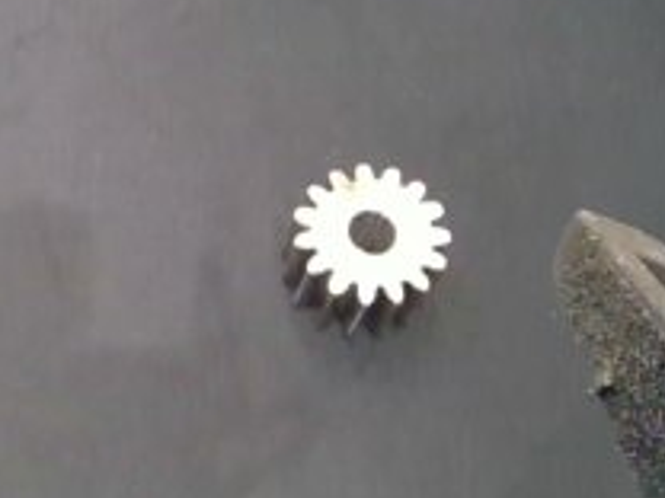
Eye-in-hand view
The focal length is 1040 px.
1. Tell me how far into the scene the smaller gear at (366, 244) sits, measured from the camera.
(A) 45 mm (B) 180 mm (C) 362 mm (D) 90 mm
C
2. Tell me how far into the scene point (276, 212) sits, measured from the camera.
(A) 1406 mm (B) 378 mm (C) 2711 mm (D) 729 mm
B
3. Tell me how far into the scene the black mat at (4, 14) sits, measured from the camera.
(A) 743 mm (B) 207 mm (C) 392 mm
C
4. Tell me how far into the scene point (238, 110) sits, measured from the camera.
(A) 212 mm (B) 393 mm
B
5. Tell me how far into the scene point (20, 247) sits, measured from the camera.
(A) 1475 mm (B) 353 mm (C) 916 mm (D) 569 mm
B
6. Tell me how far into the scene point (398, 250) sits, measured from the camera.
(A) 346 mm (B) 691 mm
A
